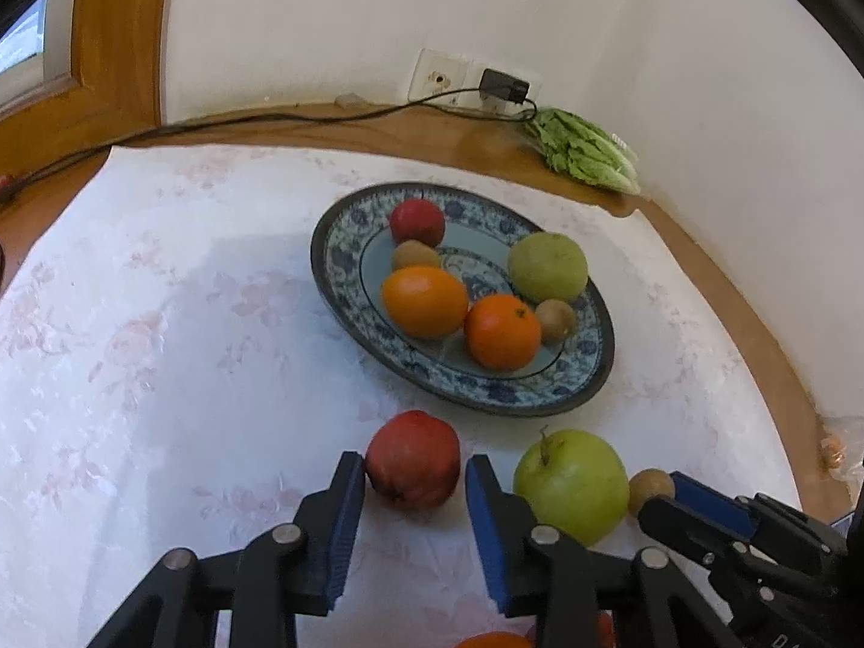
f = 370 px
Query: I want a half-size crop that includes the part of the white cloth near (164, 382). Which half do I discard, right or left?
Result: Right
Query: If paint floods the photo upward from the bottom, does the red fruit near (413, 459) stay clear of it longer than the orange fruit near (504, 333)?
Result: No
